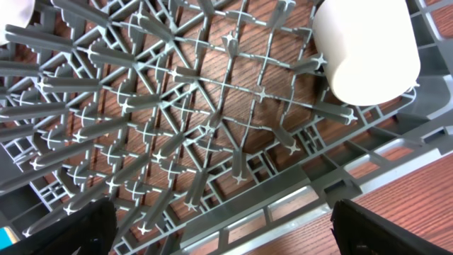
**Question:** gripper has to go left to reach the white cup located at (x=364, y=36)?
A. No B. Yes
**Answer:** A.

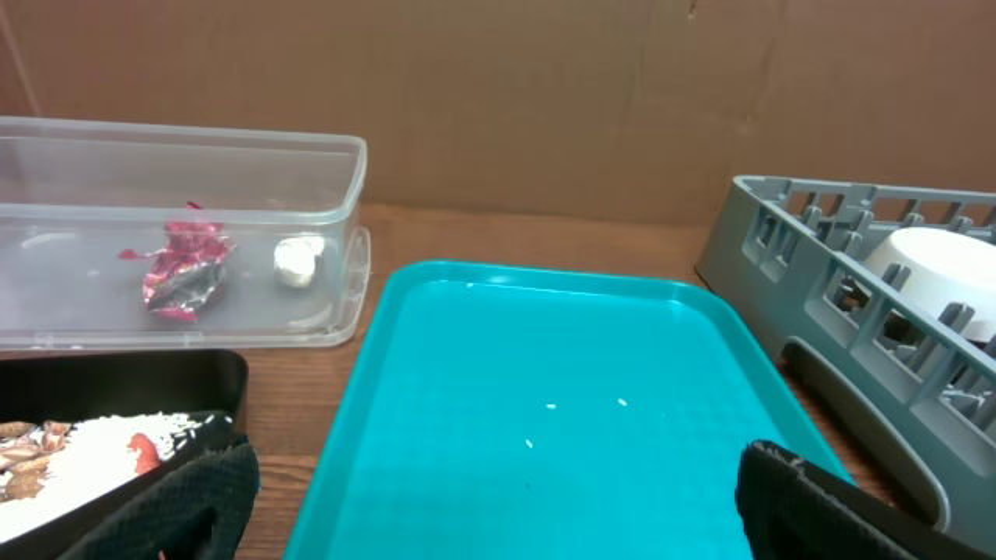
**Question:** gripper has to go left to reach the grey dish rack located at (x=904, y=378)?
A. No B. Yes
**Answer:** A.

